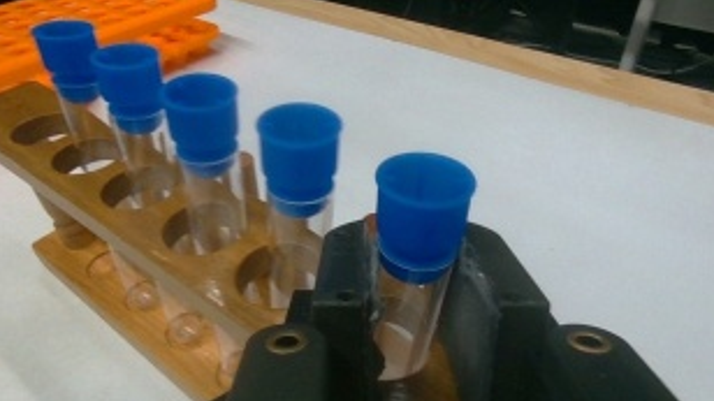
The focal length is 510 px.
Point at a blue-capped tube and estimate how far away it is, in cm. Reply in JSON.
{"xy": [300, 128], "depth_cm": 9.7}
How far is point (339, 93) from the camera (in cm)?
37.2
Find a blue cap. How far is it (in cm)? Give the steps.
Pixel: (425, 184)
Opposite edges: (425, 154), (425, 281)
Size in the image = 281 − 154 = 127 px
Physical size ≈ 2.0 cm
Depth = focal length × physical size / size in the image = 510 × 2.0 / 127 = 8.0 cm
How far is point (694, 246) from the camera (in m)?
0.245
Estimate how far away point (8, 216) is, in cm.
28.0
